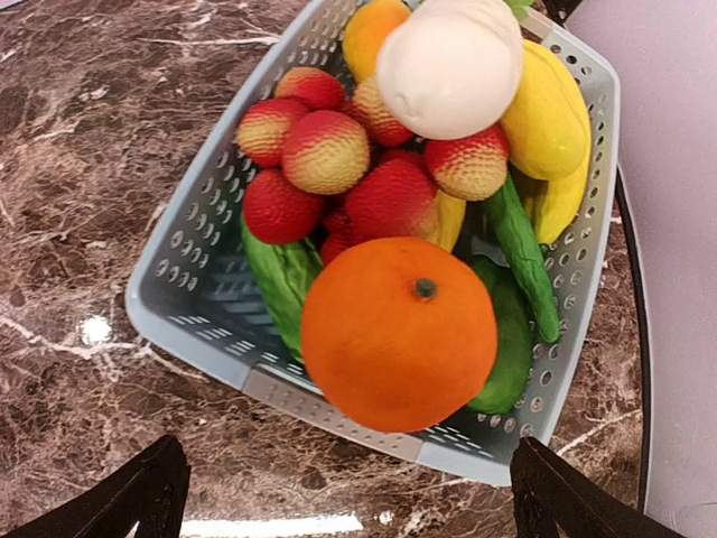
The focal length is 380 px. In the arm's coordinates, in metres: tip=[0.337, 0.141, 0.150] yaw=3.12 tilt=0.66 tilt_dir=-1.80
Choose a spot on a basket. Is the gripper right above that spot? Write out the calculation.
Basket: pixel (195, 303)
Where the gripper would land: (329, 424)
Offset right in the image ≈ -0.073 m
Offset up in the image ≈ 0.056 m
Image right, in the arm's axes = (cos(yaw), sin(yaw)) = (cos(3.12), sin(3.12)) = (-1.000, 0.022)
Image up, in the arm's axes = (-sin(yaw), cos(yaw)) = (-0.022, -1.000)
Move = offset right · image right + offset up · image up = -0.073 · (-1.000, 0.022) + 0.056 · (-0.022, -1.000) = (0.072, -0.058) m
Goal = tip + move = (0.337, 0.141) + (0.072, -0.058) = (0.409, 0.083) m
Distance to move = √(0.072² + (-0.058)²) = 0.092 m
Lined up (within 0.02 m)? 0.092 ≥ 0.02, so no
